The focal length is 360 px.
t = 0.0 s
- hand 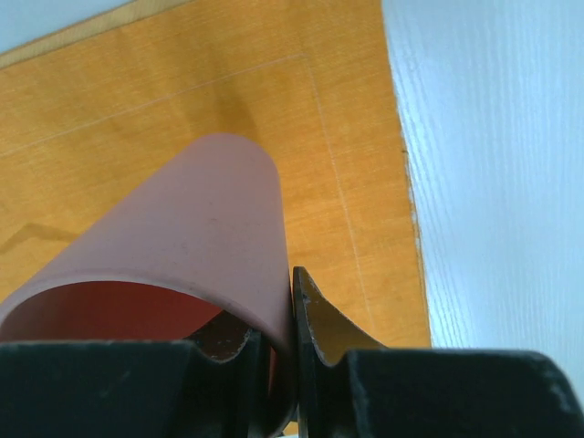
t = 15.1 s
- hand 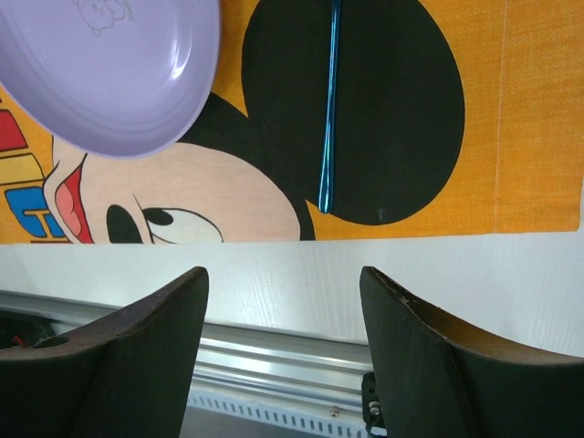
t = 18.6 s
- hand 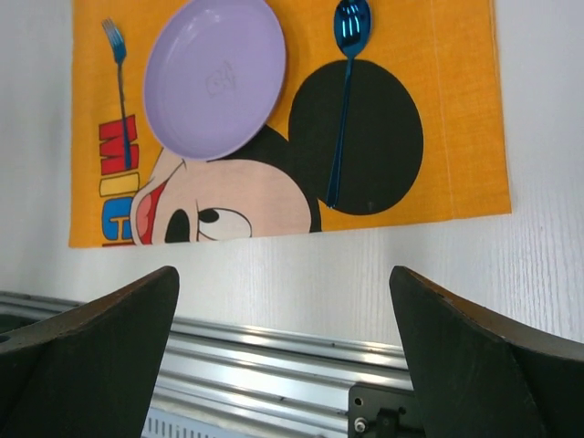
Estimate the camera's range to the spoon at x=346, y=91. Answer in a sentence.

The camera is 36.6 cm from the spoon at x=346, y=91.

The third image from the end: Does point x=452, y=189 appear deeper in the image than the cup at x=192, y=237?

yes

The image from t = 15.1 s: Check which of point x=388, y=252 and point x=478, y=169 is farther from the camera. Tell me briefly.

Looks like point x=388, y=252.

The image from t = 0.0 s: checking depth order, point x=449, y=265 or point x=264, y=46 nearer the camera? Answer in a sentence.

Point x=264, y=46 is nearer.

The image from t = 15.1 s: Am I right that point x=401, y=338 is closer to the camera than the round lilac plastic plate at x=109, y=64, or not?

yes

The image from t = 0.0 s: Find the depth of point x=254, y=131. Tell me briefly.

23.6 cm or so.

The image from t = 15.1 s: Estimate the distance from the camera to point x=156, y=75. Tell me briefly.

25.1 cm from the camera.

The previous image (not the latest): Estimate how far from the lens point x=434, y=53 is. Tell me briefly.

Roughly 20.0 cm.

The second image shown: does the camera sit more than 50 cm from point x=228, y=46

no

